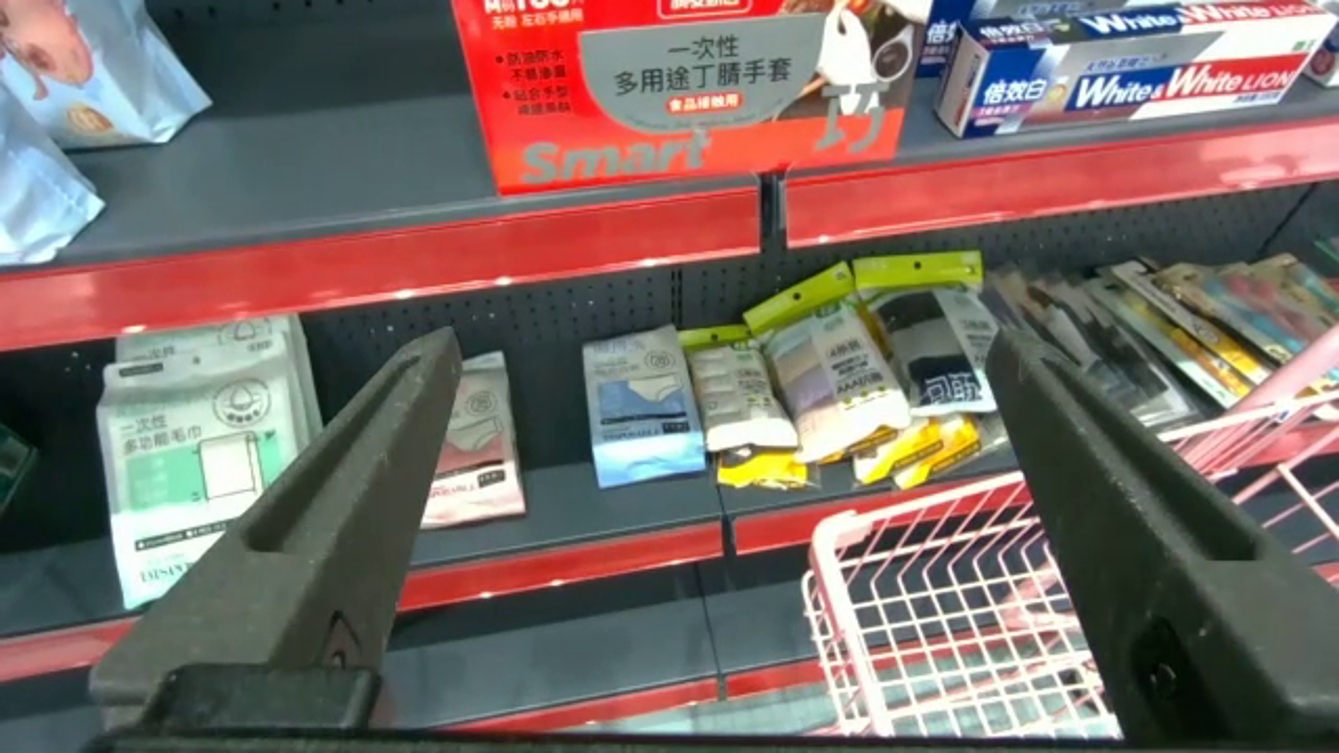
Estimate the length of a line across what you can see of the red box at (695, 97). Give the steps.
Actual size ~ 22.4 cm
Opposite edges: (475, 97), (906, 97)
Apparent size = 906 - 475 = 431 px
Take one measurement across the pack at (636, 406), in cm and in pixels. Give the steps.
Actual size ~ 11.1 cm
Opposite edges: (589, 415), (690, 396)
Apparent size = sqrt((690 - 589)**2 + (415 - 396)**2) = 103 px
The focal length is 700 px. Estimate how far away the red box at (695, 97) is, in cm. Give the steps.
Distance from the camera = focal length * actual size / apparent size = 700 * 22.4 / 431 = 36.4 cm
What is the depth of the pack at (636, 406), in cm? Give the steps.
Distance from the camera = focal length * actual size / apparent size = 700 * 11.1 / 103 = 75.4 cm
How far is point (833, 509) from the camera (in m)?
0.722
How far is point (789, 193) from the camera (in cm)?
39.3
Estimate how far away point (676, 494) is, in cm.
73.3
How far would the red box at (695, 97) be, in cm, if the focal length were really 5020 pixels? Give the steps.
Distance from the camera = focal length * actual size / apparent size = 5020 * 22.4 / 431 = 260.9 cm
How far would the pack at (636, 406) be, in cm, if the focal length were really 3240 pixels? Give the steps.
Distance from the camera = focal length * actual size / apparent size = 3240 * 11.1 / 103 = 349.2 cm
